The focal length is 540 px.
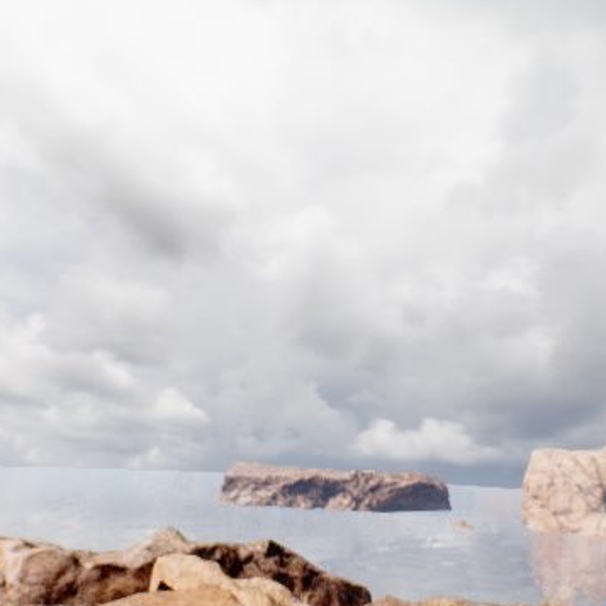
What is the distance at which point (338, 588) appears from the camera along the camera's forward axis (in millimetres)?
79030

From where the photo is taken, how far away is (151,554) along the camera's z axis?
64782mm

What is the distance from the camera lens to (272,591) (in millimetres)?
58642

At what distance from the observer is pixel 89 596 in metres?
56.7

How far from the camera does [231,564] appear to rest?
70.8 metres

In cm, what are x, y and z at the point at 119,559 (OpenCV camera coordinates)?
(-2179, 3134, 6403)

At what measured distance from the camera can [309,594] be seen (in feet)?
247

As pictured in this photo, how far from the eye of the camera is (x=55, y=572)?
5636 cm

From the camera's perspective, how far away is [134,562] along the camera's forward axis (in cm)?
6250

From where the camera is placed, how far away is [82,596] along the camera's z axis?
185ft
